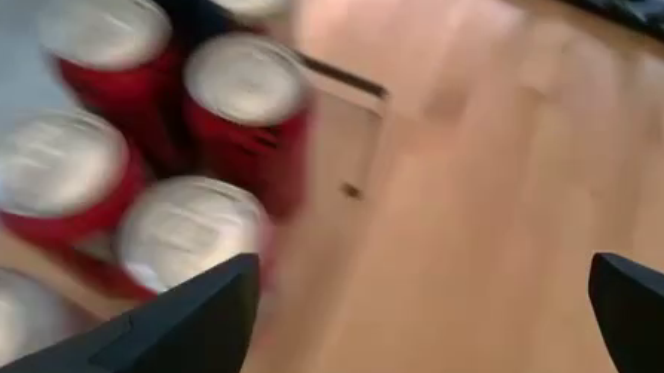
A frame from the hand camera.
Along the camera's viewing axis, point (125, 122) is 27.1 centimetres out.
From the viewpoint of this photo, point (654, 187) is 55.5 centimetres away.
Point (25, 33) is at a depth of 166.5 centimetres.
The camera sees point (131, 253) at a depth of 20.1 centimetres.
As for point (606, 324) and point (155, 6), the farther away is point (155, 6).
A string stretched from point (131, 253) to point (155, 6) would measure 13.5 centimetres.
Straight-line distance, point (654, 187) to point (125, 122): 58.3 centimetres.
